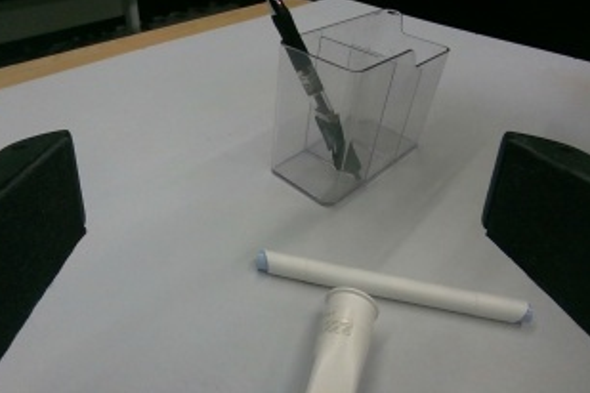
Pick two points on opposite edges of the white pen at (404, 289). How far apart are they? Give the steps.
Actual size ≈ 15.3 cm
Opposite edges: (256, 260), (531, 315)
Size in pixels = √((531 − 256)² + (315 − 260)²) = 280 px
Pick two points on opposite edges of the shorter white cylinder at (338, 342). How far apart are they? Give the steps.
Actual size ≈ 2.3 cm
Opposite edges: (317, 337), (367, 349)
Size in pixels = √((367 − 317)² + (349 − 337)²) = 51 px
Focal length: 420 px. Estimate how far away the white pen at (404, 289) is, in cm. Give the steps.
Distance = focal length × actual size ÷ size in pixels = 420 × 15.3 ÷ 280 = 22.9 cm
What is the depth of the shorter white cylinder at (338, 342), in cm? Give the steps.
Distance = focal length × actual size ÷ size in pixels = 420 × 2.3 ÷ 51 = 18.9 cm
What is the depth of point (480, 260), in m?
0.26
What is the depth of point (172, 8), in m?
2.59
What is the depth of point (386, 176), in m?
0.32
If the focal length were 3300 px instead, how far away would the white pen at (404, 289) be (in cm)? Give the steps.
Distance = focal length × actual size ÷ size in pixels = 3300 × 15.3 ÷ 280 = 180.3 cm
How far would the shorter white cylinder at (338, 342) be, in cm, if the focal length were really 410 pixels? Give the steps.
Distance = focal length × actual size ÷ size in pixels = 410 × 2.3 ÷ 51 = 18.5 cm
